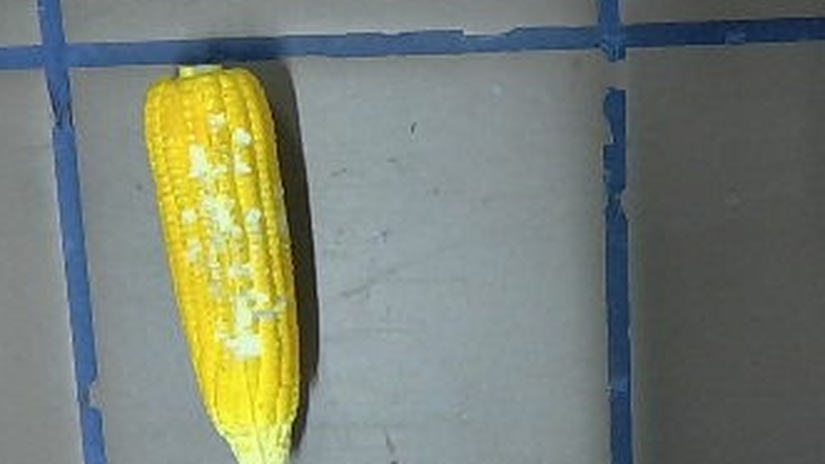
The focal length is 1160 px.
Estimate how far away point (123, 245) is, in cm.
50.7
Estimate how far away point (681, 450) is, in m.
0.518
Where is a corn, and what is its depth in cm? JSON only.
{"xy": [210, 123], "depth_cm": 45.0}
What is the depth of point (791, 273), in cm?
50.3
